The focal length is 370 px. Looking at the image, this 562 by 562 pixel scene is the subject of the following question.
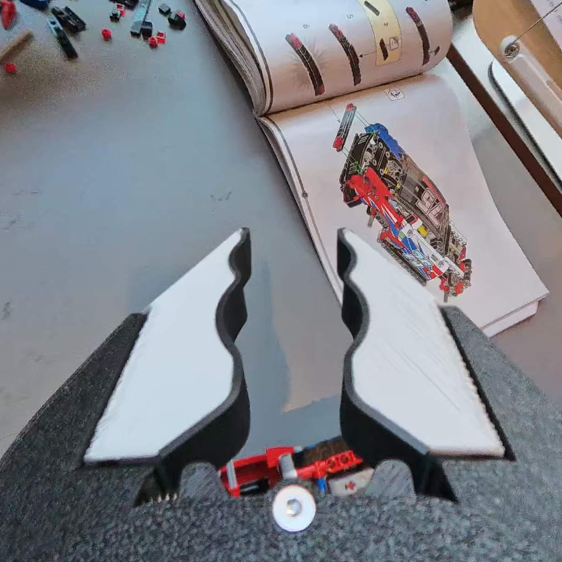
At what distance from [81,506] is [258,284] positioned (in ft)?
0.80

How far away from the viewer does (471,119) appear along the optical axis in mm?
382

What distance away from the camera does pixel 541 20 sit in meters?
0.30

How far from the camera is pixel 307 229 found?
0.32 metres

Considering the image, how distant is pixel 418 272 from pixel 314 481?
19.5cm

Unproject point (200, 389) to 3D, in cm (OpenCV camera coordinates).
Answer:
(-1.6, 2.1, 7.5)

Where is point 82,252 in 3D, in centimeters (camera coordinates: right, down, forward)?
(-14.6, -2.2, 28.2)

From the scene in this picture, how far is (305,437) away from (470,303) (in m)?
0.19

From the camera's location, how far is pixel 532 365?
326 mm

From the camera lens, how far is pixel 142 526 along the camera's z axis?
0.168 ft

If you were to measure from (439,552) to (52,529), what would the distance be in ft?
0.17

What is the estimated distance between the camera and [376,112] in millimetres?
327

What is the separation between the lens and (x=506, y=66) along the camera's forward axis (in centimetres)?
32.5

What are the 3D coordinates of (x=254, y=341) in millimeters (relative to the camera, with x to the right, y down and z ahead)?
(-20, 46, 289)

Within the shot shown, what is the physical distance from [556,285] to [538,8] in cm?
24.7

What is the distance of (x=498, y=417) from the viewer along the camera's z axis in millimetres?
68

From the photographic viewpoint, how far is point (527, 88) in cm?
31.9
